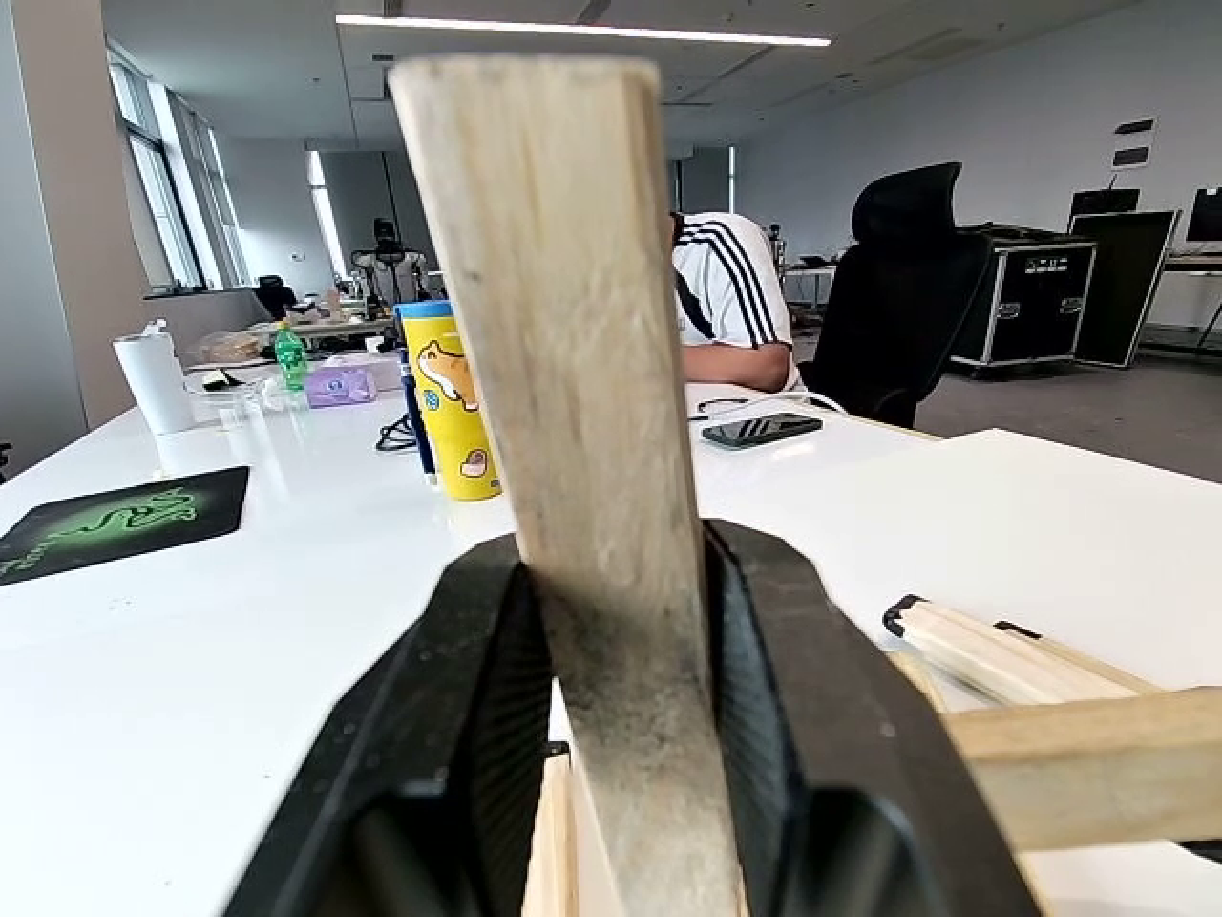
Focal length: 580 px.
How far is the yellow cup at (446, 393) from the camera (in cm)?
45.7
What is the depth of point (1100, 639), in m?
0.29
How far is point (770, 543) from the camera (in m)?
0.08
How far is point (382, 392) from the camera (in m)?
0.86
